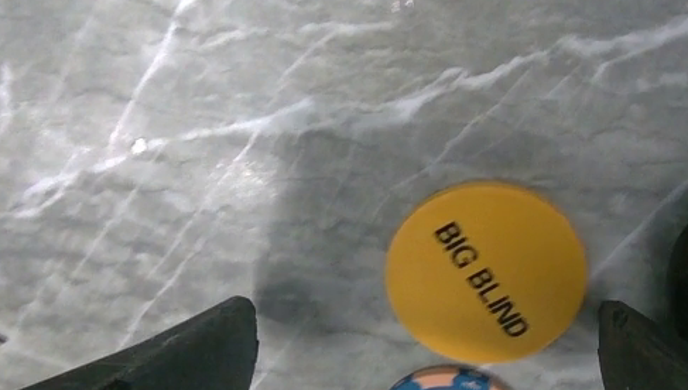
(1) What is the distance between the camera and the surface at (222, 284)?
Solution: I'd say 160 millimetres.
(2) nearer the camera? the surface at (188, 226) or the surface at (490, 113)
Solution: The surface at (490, 113), by the look of it.
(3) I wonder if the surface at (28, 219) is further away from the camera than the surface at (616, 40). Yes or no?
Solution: yes
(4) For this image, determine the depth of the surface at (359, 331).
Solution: Roughly 157 millimetres.
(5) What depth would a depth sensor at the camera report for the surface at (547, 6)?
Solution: 120 millimetres from the camera.
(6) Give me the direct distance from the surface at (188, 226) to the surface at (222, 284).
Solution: Roughly 17 millimetres.
